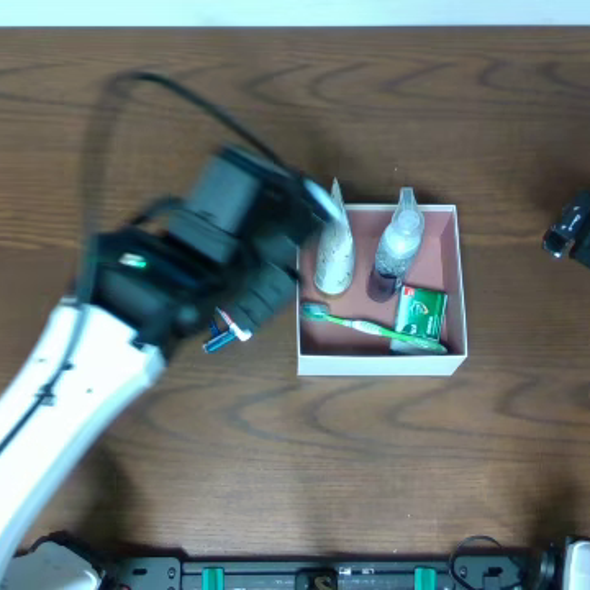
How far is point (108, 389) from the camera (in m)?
0.440
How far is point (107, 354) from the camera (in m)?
0.439
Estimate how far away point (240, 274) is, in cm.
56.5
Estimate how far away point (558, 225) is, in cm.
71.2
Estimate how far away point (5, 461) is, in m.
0.414
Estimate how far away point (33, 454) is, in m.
0.418
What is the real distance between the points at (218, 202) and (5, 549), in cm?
24.8
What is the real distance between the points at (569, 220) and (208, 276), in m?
0.400
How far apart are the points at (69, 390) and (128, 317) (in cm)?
5.5
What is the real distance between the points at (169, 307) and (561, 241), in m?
0.434
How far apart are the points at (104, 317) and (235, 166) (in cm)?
13.2
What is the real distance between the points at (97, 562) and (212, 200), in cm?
39.2
